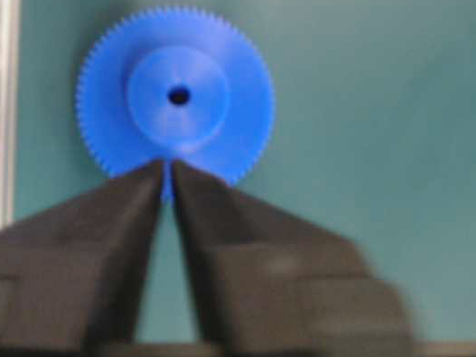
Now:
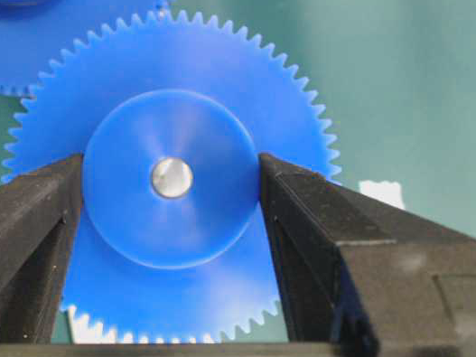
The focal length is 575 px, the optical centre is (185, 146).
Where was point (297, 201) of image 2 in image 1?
on the gripper
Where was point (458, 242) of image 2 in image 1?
on the gripper
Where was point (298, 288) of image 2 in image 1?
on the gripper
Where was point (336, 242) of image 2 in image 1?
on the gripper
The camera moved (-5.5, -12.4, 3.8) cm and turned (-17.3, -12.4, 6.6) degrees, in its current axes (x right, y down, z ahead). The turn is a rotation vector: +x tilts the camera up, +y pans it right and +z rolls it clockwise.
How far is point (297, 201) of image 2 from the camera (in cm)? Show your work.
Same point in image 1: it moves with the camera, so can't triangulate
Estimated depth ≈ 12.3 cm
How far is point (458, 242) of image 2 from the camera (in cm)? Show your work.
Same point in image 1: it moves with the camera, so can't triangulate
Estimated depth ≈ 9.4 cm
